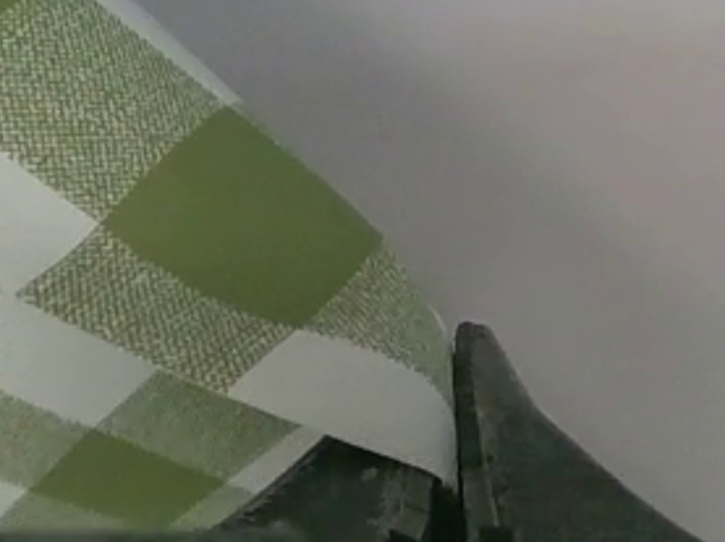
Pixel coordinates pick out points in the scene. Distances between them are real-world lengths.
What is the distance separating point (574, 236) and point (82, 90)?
581 mm

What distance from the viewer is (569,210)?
26.17 inches

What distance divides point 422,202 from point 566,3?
0.191 m

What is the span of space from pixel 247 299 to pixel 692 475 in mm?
691

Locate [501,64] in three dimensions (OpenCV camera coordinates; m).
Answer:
(0.087, -0.129, 0.629)

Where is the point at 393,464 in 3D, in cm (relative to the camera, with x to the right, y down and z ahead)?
(0.3, 1.7, 9.4)

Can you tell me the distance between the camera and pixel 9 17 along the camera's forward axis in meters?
0.120

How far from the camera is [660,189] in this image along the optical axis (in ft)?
2.039

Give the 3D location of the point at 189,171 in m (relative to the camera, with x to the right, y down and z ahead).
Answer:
(-0.019, -0.011, 0.118)

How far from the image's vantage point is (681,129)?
592 millimetres

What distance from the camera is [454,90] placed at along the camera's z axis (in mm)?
659

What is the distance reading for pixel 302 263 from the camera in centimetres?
11.7

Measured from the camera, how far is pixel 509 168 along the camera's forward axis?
67.0 centimetres

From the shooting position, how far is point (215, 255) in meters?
0.116

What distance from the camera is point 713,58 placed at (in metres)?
0.559

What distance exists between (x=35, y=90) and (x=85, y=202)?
14 millimetres
